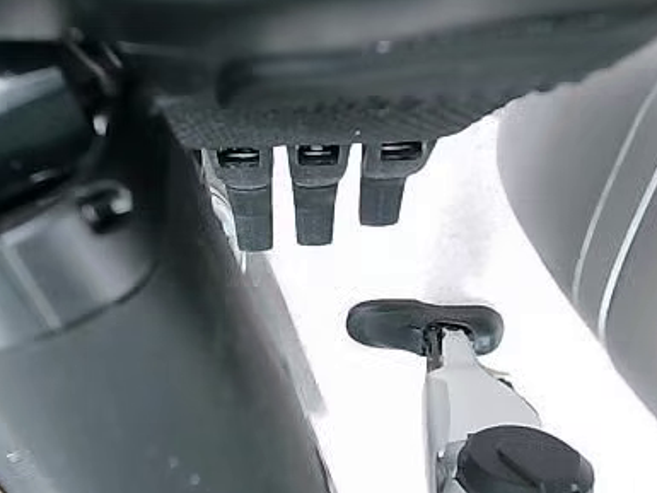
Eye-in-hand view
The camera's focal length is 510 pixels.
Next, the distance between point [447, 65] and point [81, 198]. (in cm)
It comes to 4.2 cm.
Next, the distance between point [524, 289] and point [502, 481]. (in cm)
It comes to 33.0 cm.
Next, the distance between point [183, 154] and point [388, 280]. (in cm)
It comes to 60.8 cm.
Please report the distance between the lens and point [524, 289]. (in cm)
Depth: 64.8 cm.
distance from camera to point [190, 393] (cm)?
The camera is 6.5 cm from point [190, 393].
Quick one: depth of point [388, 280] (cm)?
66.4 cm.
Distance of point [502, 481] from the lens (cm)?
It's 35.7 cm away.
